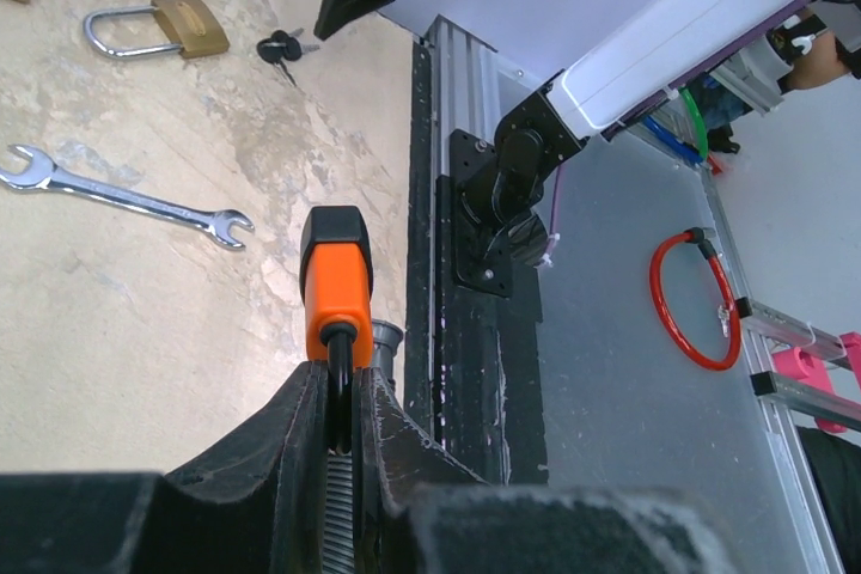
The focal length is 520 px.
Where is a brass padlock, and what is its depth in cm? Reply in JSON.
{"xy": [188, 23], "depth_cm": 44.7}
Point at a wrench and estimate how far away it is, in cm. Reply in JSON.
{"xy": [43, 176], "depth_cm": 34.4}
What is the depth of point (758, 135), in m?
2.60
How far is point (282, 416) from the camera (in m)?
0.10
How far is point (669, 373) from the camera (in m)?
0.61
